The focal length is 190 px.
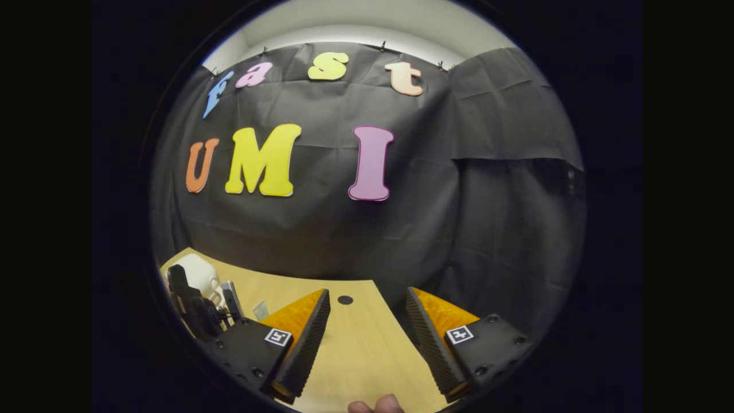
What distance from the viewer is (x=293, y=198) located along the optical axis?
0.694 metres

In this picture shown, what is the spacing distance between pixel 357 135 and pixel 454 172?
52.0 centimetres

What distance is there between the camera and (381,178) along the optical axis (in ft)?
2.433

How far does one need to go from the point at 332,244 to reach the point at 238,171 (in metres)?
0.543

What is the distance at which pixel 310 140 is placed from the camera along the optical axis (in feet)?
2.174

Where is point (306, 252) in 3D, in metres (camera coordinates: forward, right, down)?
(0.754, -0.238, 0.134)

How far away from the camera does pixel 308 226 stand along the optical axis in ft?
2.383

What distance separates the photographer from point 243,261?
70.7cm

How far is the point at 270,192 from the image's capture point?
67.6 cm

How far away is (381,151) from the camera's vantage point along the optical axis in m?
0.721

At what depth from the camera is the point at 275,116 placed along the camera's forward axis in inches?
24.25

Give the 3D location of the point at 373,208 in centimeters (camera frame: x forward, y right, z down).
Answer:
(77.0, 4.1, -7.4)

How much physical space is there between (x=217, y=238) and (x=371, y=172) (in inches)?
30.28

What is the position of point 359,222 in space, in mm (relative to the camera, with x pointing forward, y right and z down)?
(770, -15, -7)

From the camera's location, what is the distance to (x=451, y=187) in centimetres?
84.2

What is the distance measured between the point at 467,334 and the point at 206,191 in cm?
97.7

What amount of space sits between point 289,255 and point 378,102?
0.858 meters

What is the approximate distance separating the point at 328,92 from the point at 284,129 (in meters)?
0.282
